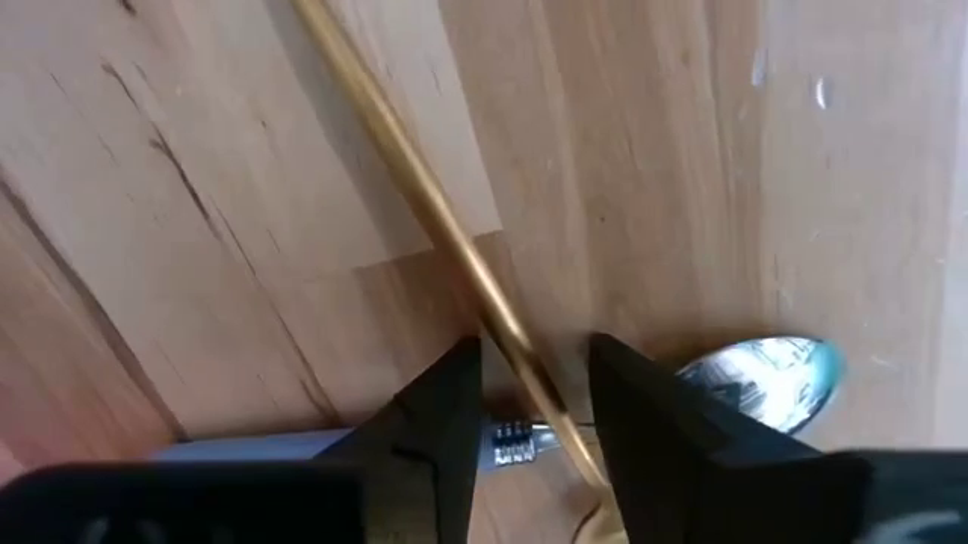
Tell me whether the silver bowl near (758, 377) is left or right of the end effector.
I'd say right.
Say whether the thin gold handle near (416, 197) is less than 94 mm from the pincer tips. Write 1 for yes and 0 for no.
1
